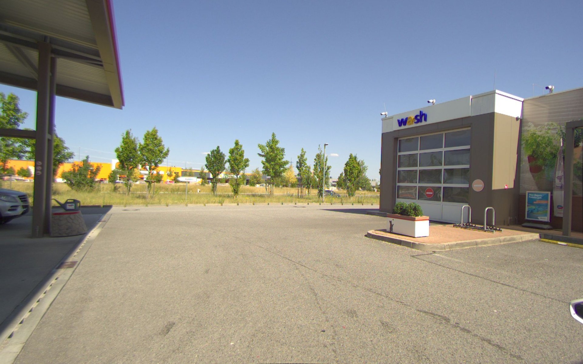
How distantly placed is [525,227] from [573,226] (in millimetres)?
1650

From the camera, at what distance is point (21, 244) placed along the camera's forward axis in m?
6.43

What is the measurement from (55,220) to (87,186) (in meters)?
23.9

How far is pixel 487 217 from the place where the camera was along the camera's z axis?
1007 cm

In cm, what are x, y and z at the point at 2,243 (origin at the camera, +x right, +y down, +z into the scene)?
(-637, 125, 654)

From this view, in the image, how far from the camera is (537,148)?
10272 millimetres

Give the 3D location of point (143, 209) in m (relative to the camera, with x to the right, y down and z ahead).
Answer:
(-7.34, 1.17, 14.64)

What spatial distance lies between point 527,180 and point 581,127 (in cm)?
212

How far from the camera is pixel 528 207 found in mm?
10045

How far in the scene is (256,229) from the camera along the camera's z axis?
8864 millimetres

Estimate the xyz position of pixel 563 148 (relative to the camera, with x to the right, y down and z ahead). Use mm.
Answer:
(7600, -977, 8424)

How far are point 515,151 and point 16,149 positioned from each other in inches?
1026

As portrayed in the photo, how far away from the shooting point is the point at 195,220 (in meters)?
10.8

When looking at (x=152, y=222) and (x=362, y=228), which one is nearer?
(x=362, y=228)

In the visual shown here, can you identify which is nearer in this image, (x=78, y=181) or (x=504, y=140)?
(x=504, y=140)

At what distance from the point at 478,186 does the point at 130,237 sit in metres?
10.9

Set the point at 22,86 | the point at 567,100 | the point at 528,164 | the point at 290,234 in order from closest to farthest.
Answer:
the point at 290,234
the point at 567,100
the point at 528,164
the point at 22,86

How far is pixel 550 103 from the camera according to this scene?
10.00 meters

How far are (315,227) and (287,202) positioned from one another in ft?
39.8

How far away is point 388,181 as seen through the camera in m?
14.0

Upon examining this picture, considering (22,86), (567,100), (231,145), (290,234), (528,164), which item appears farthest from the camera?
(231,145)

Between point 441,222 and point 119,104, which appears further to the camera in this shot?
point 119,104

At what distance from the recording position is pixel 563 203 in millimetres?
8376
